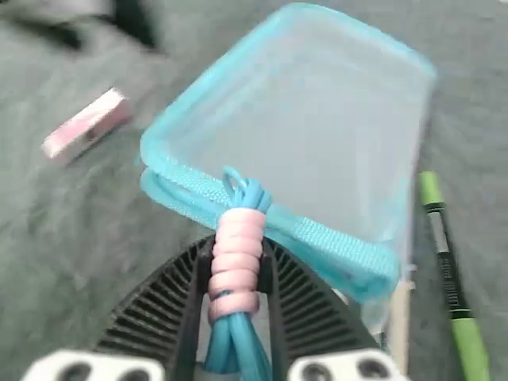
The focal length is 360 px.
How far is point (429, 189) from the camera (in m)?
0.248
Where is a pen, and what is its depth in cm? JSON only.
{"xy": [448, 270], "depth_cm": 22.6}
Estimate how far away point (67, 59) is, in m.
0.314
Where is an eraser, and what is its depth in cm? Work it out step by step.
Position in the image: (86, 125)
Edge pixels: (77, 114), (96, 141)
Size in the image = sqrt((96 - 77)**2 + (141 - 114)**2) = 33 px
Real size ~ 2.5 cm
Distance from the camera = focal length * real size / size in the image = 360 * 2.5 / 33 = 27.3 cm
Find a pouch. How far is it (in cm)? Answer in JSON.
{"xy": [317, 135], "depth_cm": 26.7}
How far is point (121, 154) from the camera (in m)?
0.268
